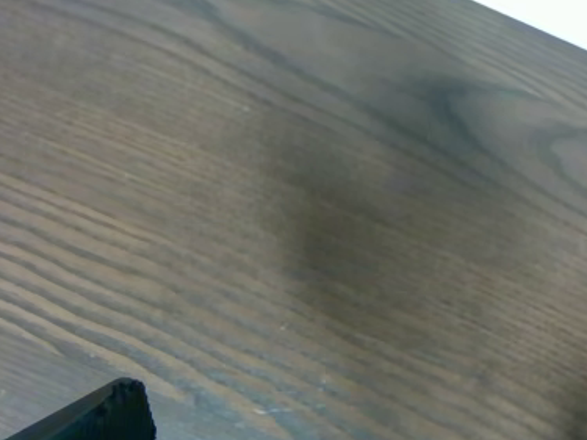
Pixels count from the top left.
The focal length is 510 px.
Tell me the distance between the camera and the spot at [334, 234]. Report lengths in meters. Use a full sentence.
Along the camera's viewing axis, the spot at [334, 234] is 0.326 m out.
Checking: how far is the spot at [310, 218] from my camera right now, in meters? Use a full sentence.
Relative to the camera, the spot at [310, 218] sits at a depth of 0.329 m.
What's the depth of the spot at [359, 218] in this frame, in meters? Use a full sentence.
Seen from the camera, the spot at [359, 218] lies at a depth of 0.330 m.
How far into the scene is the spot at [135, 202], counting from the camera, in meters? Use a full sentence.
The distance from the camera to the spot at [135, 202] comes out to 0.330 m.
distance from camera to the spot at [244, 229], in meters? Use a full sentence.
As far as I can tell, the spot at [244, 229] is 0.326 m from the camera.
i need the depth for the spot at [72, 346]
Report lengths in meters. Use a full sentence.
As far as I can tell, the spot at [72, 346] is 0.302 m from the camera.
